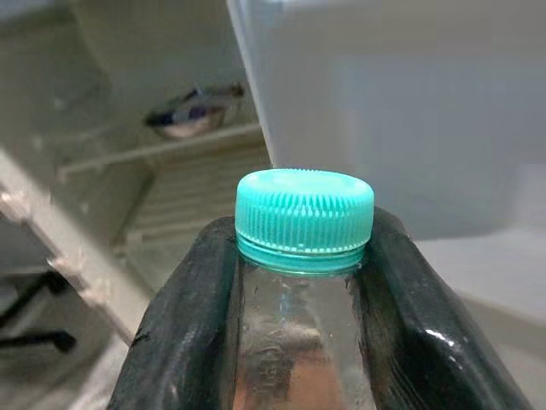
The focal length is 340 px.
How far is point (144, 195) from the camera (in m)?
0.698
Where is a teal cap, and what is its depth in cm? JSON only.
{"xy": [304, 217], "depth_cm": 6.5}
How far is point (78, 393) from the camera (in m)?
0.921
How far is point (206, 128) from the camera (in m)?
0.494
